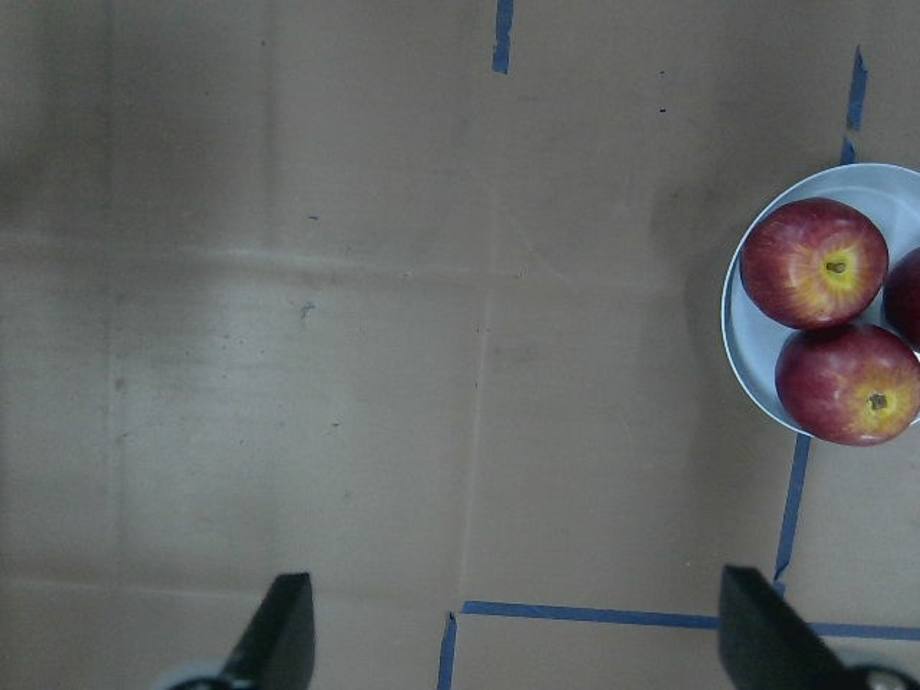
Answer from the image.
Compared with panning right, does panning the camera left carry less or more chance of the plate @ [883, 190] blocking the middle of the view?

less

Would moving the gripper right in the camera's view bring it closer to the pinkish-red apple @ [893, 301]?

yes

